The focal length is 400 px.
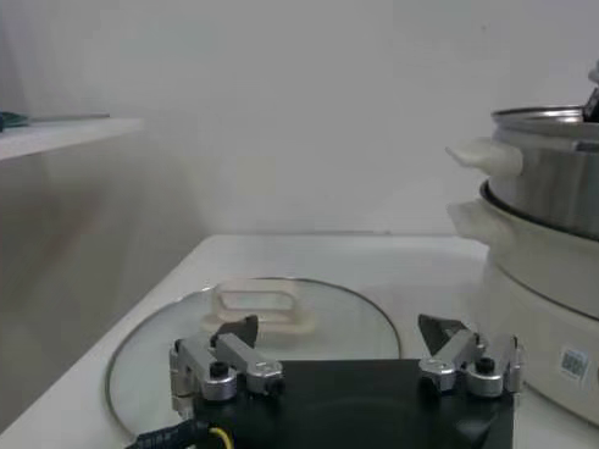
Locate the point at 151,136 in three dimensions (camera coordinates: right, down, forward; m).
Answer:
(-0.247, -0.148, 0.684)

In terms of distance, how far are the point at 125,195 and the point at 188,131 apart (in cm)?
17.0

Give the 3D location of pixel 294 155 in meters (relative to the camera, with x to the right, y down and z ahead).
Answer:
(-0.007, -0.113, 0.665)

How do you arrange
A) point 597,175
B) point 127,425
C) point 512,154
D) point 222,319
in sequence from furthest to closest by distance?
point 222,319, point 127,425, point 512,154, point 597,175

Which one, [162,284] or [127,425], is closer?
[127,425]

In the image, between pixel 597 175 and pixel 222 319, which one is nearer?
pixel 597 175

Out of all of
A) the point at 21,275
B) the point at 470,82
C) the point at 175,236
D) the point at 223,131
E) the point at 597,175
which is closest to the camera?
the point at 597,175

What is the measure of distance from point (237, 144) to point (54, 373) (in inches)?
25.60

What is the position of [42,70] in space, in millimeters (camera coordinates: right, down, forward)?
(-420, -252, 672)

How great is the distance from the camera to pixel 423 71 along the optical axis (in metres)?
0.599

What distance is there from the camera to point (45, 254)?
0.780 m

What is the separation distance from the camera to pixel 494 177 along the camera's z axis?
0.334 m

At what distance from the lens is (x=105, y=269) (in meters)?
0.775

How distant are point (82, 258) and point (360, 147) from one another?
55.8 centimetres

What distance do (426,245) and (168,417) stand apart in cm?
45.3

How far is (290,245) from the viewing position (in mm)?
657

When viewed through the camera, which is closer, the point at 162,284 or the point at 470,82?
the point at 162,284

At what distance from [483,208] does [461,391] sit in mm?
222

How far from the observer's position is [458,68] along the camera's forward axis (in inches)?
23.27

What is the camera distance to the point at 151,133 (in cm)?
68.3

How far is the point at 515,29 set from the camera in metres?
0.564

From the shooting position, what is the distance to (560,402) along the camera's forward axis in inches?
11.35

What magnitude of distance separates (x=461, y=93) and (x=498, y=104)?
59 millimetres
